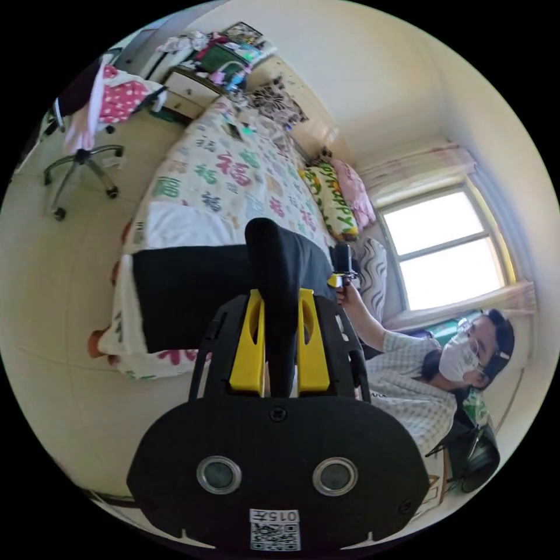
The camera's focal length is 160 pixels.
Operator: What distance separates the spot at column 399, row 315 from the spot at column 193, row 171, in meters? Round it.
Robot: around 2.03 m
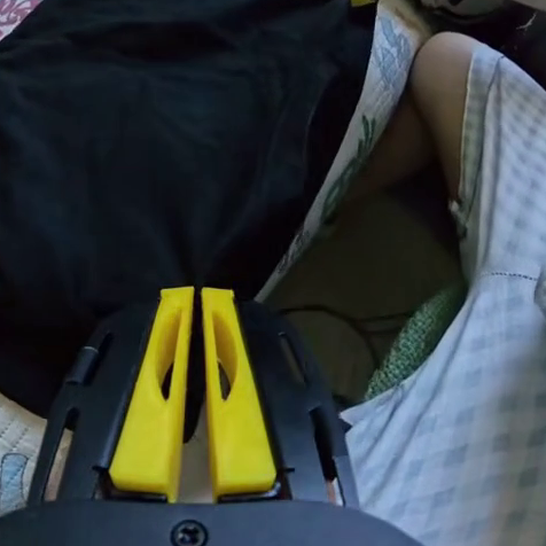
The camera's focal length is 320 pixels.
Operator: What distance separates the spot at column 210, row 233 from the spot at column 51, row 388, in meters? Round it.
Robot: around 0.17 m
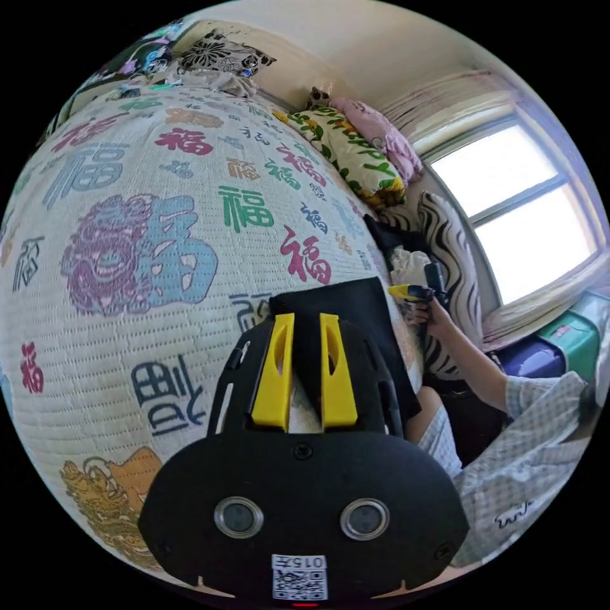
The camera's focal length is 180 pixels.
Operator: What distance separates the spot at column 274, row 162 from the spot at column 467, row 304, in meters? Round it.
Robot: around 0.88 m
